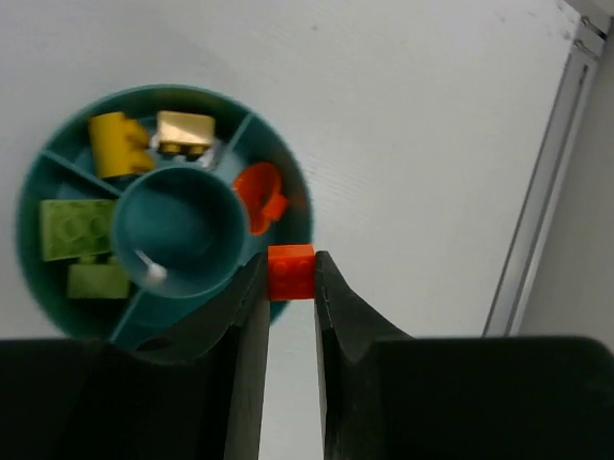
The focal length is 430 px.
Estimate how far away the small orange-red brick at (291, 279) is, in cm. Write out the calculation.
True size ≈ 1.9 cm
Edges: (290, 245), (292, 300)
Size in pixels = √((292 − 290)² + (300 − 245)²) = 55 px
Depth = focal length × true size ÷ size in pixels = 430 × 1.9 ÷ 55 = 14.9 cm
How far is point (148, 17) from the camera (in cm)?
29.8
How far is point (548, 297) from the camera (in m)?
0.459
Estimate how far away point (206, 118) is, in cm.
25.4
